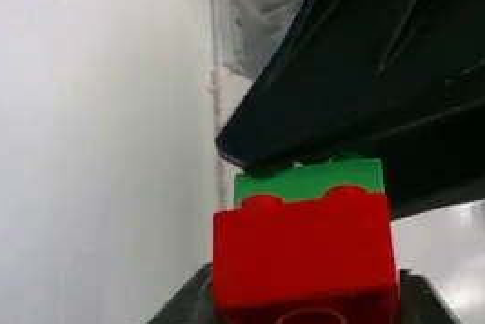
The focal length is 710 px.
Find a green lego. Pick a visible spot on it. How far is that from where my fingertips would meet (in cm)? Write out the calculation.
Where the fingertips would meet: at (317, 288), depth ≈ 14.9 cm
Green lego: at (309, 181), depth ≈ 15.1 cm
Ahead = object depth - fingertip depth = 15.1 - 14.9 = 0.2 cm
Right of the fingertips ≈ -0.2 cm
Down from the fingertips ≈ -2.2 cm
Total distance = √(ahead² + right² + down²) = √(0.2² + (-0.2)² + (-2.2)²) = 2.2 cm
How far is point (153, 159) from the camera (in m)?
0.410
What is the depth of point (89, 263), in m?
0.351
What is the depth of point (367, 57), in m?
0.154
